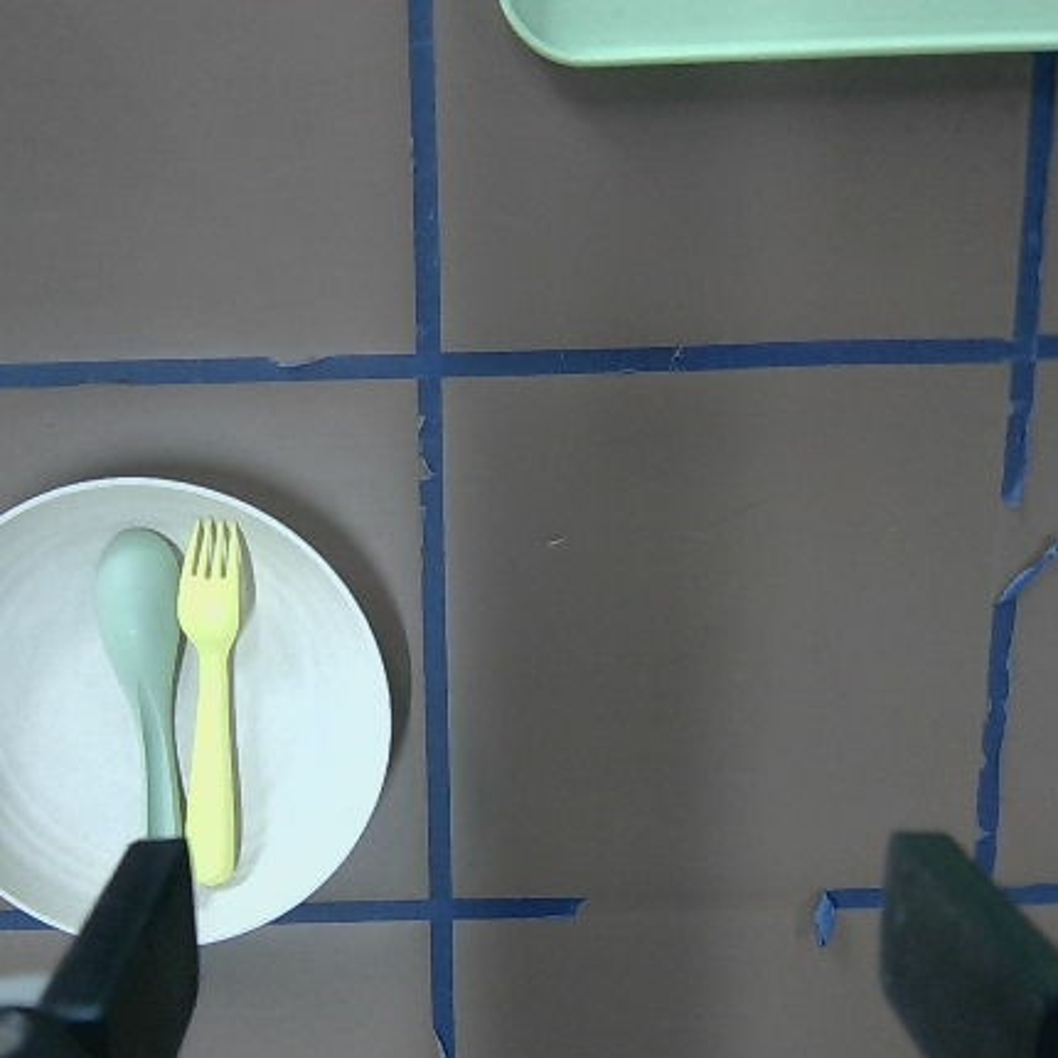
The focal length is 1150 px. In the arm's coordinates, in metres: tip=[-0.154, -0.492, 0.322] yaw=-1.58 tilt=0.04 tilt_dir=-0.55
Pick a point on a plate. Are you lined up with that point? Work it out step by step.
Plate: pixel (20, 727)
Spot straight below the gripper: (484, 544)
Gap right in the image ≈ -0.198 m
Gap up in the image ≈ -0.076 m
Image right, in the arm's axes = (cos(yaw), sin(yaw)) = (cos(-1.58), sin(-1.58)) = (-0.009, -1.000)
Image up, in the arm's axes = (-sin(yaw), cos(yaw)) = (1.000, -0.009)
Move = gap right · image right + gap up · image up = -0.198 · (-0.009, -1.000) + (-0.076) · (1.000, -0.009) = (-0.074, 0.199) m
Target = tip + move = (-0.154, -0.492) + (-0.074, 0.199) = (-0.228, -0.293) m
Distance to move = √((-0.074)² + 0.199²) = 0.212 m
Lined up (within 0.02 m)? 0.212 ≥ 0.02, so no
